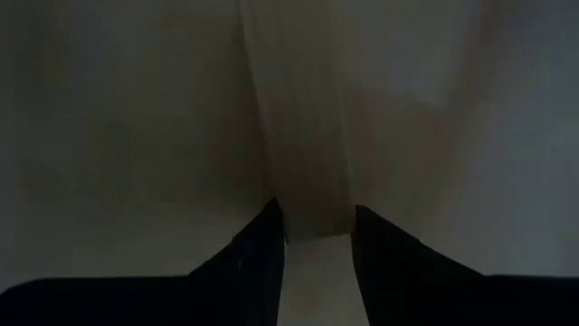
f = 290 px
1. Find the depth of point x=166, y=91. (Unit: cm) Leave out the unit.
9.5
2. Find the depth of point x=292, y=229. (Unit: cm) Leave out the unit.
10.4
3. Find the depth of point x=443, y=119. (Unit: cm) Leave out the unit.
10.8
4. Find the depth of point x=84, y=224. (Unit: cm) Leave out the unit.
10.5
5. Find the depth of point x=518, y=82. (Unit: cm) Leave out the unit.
10.8
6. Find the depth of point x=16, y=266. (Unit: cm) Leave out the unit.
10.6
